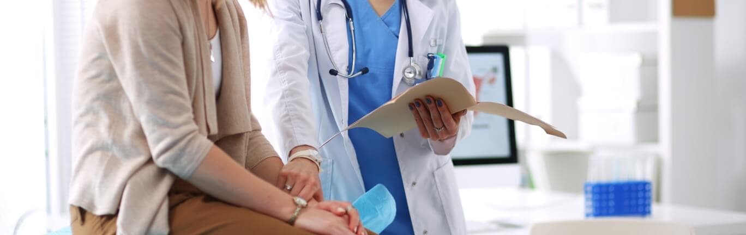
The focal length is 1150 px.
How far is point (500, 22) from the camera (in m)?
4.396
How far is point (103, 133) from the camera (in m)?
1.783
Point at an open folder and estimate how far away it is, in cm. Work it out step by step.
Location: (453, 99)
Edges: (319, 147), (563, 133)
Span in pixels = √((563 − 319)² + (147 − 133)²) = 244 px
Real span ≈ 44.0 cm
Depth = focal length × real span ÷ span in pixels = 1150 × 44.0 ÷ 244 = 207.4 cm
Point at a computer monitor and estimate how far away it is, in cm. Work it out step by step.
Location: (489, 125)
Edges: (486, 163), (492, 45)
Span in pixels = √((492 − 486)² + (163 − 45)²) = 118 px
Real span ≈ 33.9 cm
Depth = focal length × real span ÷ span in pixels = 1150 × 33.9 ÷ 118 = 330.4 cm
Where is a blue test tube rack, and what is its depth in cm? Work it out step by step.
Location: (618, 198)
Edges: (585, 199), (651, 198)
Span in pixels = √((651 − 585)² + (199 − 198)²) = 66 px
Real span ≈ 18.0 cm
Depth = focal length × real span ÷ span in pixels = 1150 × 18.0 ÷ 66 = 313.6 cm
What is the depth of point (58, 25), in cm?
268.6
